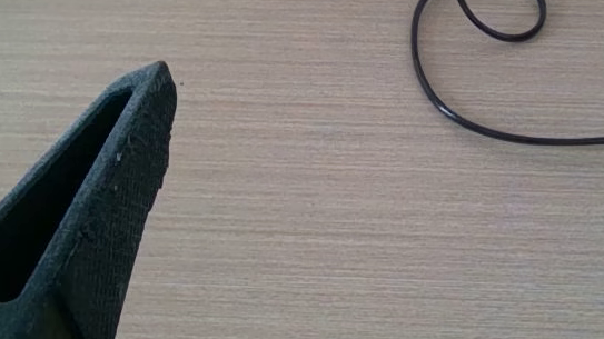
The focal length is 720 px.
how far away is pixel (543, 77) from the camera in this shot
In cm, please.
34.4 cm
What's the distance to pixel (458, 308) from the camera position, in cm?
28.3 cm
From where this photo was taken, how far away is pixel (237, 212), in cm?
31.8 cm
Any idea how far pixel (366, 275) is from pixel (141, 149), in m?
0.200 m
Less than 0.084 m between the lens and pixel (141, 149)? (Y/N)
N
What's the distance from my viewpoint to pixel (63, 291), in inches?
3.3 in
